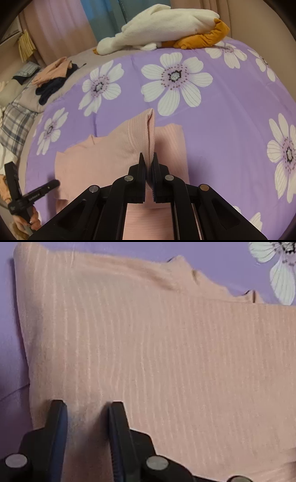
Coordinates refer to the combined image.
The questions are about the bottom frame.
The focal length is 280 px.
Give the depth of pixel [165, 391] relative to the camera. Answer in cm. Maybe 17.2 centimeters.
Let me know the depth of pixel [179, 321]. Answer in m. 0.207 meters, roughly.
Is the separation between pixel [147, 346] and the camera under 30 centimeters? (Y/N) Y
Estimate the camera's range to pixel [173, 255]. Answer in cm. Looks like 25.2 centimeters.
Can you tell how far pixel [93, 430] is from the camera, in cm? The camera is 12.3 centimeters from pixel [93, 430].
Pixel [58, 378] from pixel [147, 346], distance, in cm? About 6.7 centimeters apart.
